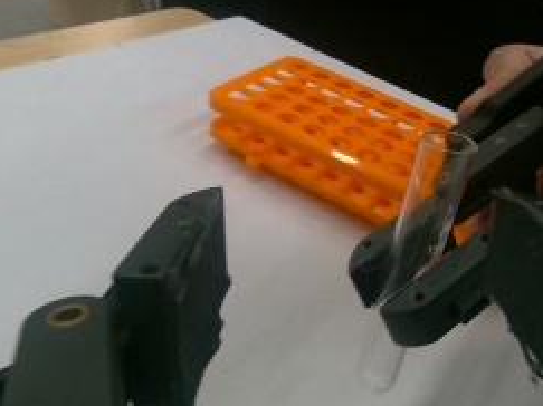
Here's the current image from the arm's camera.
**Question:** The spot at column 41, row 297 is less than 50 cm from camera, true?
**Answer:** Yes.

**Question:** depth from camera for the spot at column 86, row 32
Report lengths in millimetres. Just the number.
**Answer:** 588

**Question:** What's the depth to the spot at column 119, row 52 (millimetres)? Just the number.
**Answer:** 513

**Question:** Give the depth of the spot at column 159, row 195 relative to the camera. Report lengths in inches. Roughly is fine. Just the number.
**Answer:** 14

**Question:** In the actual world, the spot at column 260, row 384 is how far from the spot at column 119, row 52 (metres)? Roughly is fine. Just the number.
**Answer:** 0.40

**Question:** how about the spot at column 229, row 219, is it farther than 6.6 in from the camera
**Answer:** Yes.

